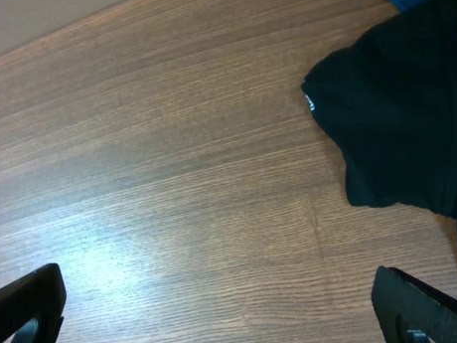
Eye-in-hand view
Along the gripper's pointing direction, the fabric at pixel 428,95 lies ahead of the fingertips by 18.6 cm.
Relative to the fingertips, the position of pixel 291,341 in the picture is lower.
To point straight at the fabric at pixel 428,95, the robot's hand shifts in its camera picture up.
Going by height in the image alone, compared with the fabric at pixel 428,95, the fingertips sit lower.
